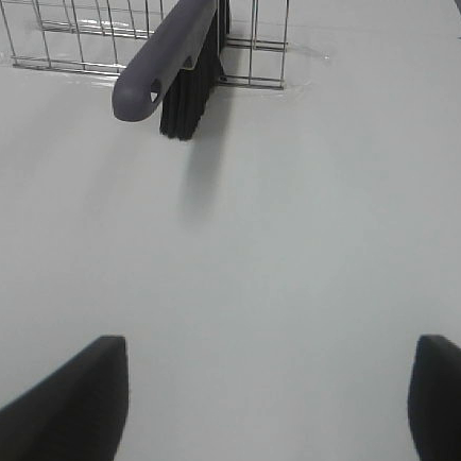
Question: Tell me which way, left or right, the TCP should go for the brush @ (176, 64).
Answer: Left

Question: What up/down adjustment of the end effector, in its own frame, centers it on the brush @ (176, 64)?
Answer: Up: 49 millimetres

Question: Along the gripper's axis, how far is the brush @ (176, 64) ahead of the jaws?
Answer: About 349 millimetres

